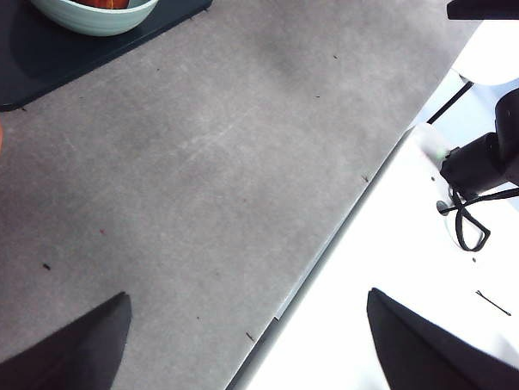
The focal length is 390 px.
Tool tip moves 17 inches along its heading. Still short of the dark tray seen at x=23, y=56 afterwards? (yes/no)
No.

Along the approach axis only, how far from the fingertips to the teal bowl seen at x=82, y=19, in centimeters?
21.9 centimeters.

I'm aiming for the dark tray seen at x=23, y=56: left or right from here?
Left.

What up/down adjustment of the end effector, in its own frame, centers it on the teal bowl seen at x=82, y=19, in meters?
Up by 0.100 meters.

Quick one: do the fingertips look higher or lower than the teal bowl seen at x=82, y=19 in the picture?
Lower.

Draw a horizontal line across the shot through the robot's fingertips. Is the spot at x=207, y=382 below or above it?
Below.

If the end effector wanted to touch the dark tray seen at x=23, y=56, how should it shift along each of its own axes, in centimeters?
Left by 17.9 centimeters, up by 7.4 centimeters, forward by 22.3 centimeters.

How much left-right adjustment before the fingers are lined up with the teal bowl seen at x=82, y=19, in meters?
Left by 0.126 meters.

